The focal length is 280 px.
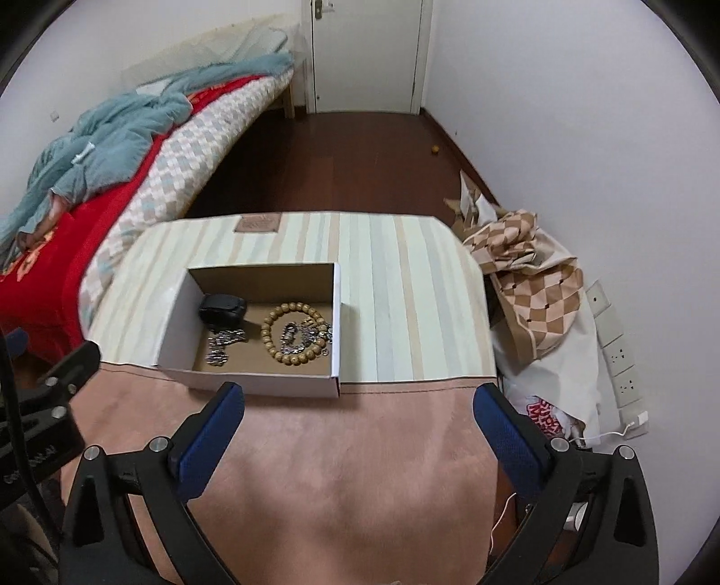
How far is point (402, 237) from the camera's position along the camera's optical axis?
1.294 feet

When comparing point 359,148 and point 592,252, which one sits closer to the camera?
point 592,252

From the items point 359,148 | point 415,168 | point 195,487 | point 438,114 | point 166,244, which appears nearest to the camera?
point 195,487

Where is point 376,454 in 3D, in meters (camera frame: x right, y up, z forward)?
(0.018, -0.145, 0.243)

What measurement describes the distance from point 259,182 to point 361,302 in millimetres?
1223

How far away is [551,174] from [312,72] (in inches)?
74.88

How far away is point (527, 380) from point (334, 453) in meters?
0.586

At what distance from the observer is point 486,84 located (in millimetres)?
917

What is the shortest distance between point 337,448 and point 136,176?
73.1 cm

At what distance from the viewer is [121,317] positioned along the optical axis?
1.021ft

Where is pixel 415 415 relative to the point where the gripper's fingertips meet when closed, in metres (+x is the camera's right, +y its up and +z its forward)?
(0.058, -0.076, 0.137)

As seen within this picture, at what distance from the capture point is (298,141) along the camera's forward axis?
153.2 cm

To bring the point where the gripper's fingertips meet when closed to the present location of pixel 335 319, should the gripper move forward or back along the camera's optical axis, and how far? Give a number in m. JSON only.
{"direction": "forward", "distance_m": 0.113}

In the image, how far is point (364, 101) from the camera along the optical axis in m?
1.826

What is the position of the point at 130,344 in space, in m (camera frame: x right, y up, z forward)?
(-0.319, -0.055, 0.289)

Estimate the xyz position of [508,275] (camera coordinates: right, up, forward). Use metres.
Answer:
(0.438, 0.087, 0.720)

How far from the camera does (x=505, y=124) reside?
0.889 metres

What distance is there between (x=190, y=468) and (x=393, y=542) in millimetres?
236

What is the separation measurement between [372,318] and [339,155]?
1.410m

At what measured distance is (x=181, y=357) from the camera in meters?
0.256

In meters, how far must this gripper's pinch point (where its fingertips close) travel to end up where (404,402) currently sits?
0.164

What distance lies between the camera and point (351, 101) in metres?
1.822

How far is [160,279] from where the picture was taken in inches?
13.82

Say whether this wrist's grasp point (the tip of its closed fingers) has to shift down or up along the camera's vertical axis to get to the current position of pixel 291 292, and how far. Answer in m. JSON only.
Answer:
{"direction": "up", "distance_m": 0.052}

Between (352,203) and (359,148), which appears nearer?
(352,203)

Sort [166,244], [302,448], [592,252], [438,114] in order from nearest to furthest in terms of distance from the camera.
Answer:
1. [302,448]
2. [166,244]
3. [592,252]
4. [438,114]

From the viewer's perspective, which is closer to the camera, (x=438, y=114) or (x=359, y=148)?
(x=359, y=148)
